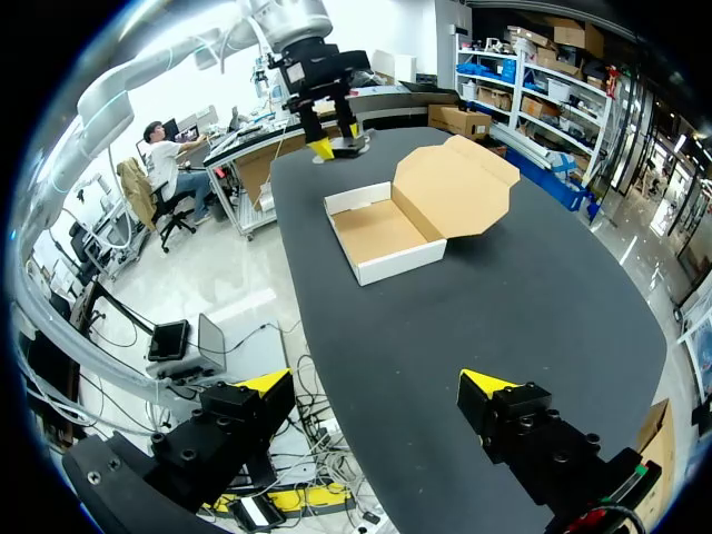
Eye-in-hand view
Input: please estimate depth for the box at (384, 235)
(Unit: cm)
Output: 41.0
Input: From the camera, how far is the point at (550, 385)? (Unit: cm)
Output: 22.8
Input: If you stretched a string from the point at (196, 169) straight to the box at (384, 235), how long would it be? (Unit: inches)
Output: 102.6
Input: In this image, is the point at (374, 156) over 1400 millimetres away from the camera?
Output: no
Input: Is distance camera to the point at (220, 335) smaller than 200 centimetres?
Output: yes
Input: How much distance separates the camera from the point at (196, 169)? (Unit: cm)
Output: 175.5
